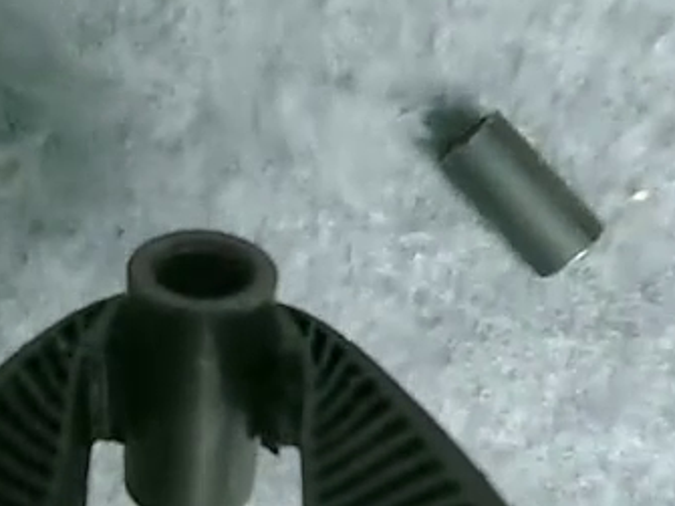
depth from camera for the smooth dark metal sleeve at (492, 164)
19.0 cm.
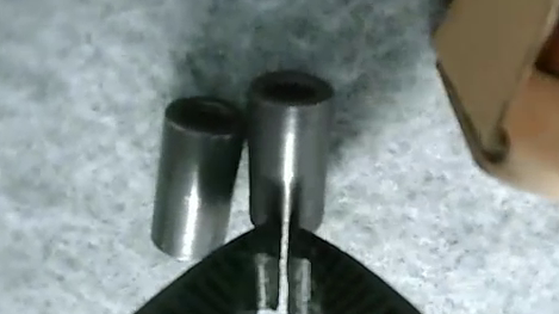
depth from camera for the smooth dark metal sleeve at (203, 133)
11.1 cm.
